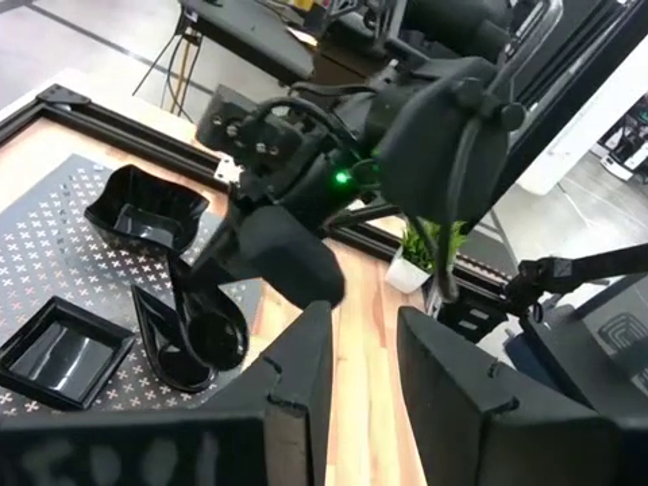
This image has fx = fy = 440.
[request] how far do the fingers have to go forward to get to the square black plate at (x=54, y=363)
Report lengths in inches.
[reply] About 5.5 inches, forward only.
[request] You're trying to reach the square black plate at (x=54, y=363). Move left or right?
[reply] For the square black plate at (x=54, y=363), it's left.
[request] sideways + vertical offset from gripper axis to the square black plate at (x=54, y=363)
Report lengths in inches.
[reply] It's 7.4 inches to the left and 4.3 inches down in the gripper's frame.
